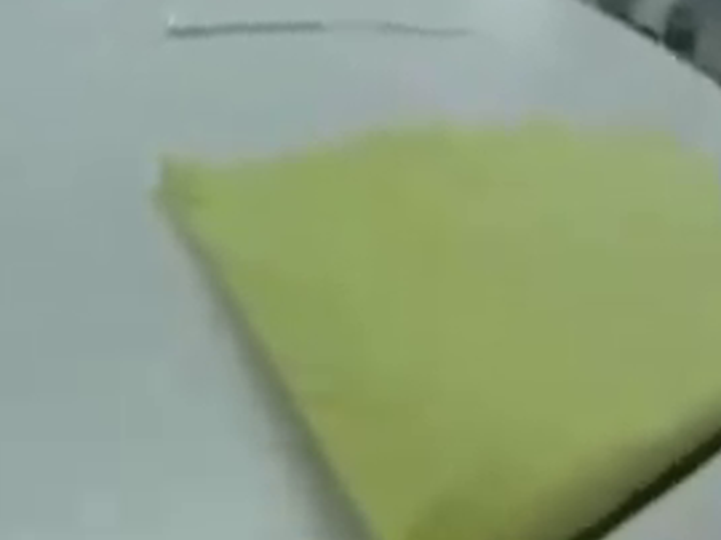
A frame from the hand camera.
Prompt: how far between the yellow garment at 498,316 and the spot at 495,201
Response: around 0.081 metres

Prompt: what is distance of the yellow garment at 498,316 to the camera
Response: around 0.195 metres

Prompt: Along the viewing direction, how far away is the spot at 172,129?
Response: around 0.285 metres

